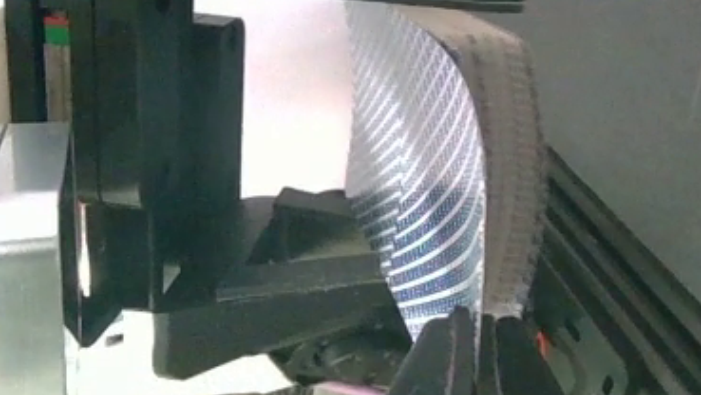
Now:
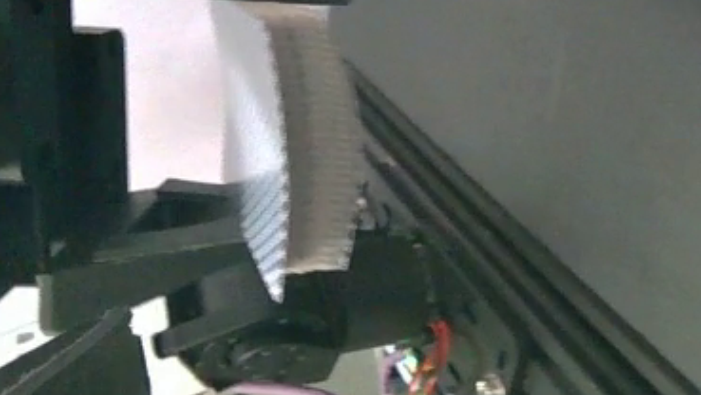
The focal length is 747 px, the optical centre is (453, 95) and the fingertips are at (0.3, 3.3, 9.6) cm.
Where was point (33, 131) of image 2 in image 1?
[152, 148]
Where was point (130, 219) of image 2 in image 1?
[248, 240]
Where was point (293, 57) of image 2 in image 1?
[479, 88]
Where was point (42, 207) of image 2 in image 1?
[157, 232]
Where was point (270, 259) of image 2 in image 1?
[425, 314]
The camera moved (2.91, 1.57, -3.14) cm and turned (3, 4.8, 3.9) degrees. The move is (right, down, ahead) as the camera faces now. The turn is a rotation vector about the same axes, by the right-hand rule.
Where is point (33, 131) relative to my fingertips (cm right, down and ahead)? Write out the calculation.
Match in image 1: (152, 148)
Lens distortion: small
Without the rotation = (152, 148) rotated by (-3, -4.8, -3.9) degrees = (80, 214)
Parallax in y = 214 - 131 = 83 px
Pixels from centre = 214 - 95 = 119 px
Depth = (focal length * move down - pixels from centre * move ahead) / parallax = (747 * 1.57 - 119 * (-3.14)) / 83 = (1172.79 - (-373.66)) / 83 = 1546.45 / 83 = 18.6 cm
Right of the camera = (x - centre x) * depth / focal length = (33 - 453) * 18.6 / 747 = -10.5 cm
Down from the camera = (y - centre y) * depth / focal length = (131 - 95) * 18.6 / 747 = 0.9 cm
From the fingertips = (right, down, depth) - fingertips = (-10.5, 0.9, 18.6) - (0.3, 3.3, 9.6) = (-10.8, -2.4, 9.0) cm
Between the fingers? no
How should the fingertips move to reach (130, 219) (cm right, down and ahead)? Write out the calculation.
Match in image 1: (248, 240)
Lens distortion: small
Without the rotation = (248, 240) rotated by (-3, -4.8, -3.9) degrees = (188, 302)
Parallax in y = 302 - 219 = 83 px
Pixels from centre = 302 - 95 = 207 px
Depth = (focal length * move down - pixels from centre * move ahead) / parallax = (747 * 1.57 - 207 * (-3.14)) / 83 = (1172.79 - (-649.98)) / 83 = 1822.77 / 83 = 22.0 cm
Right of the camera = (x - centre x) * depth / focal length = (130 - 453) * 22.0 / 747 = -9.5 cm
Down from the camera = (y - centre y) * depth / focal length = (219 - 95) * 22.0 / 747 = 3.7 cm
From the fingertips = (right, down, depth) - fingertips = (-9.5, 3.7, 22.0) - (0.3, 3.3, 9.6) = (-9.8, 0.4, 12.4) cm
Between the fingers? no
